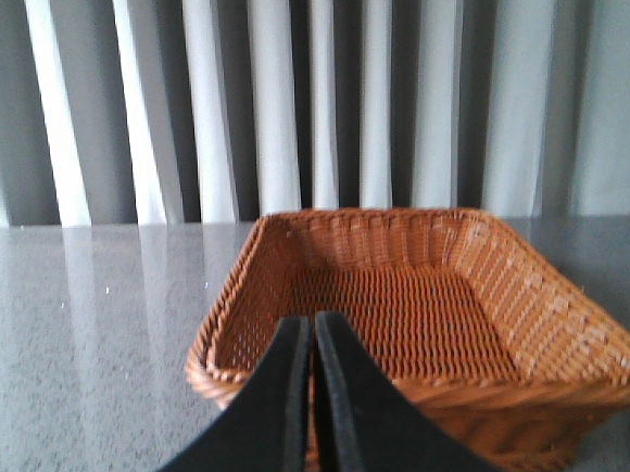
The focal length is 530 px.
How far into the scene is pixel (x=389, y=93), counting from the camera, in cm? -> 73.2 centimeters
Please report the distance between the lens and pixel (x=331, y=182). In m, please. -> 0.783 meters
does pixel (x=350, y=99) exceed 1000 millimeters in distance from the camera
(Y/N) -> N
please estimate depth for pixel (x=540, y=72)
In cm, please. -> 70.4 centimeters
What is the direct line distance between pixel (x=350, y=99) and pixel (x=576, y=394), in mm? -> 585 millimeters
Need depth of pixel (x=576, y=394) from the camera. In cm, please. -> 24.8 centimeters
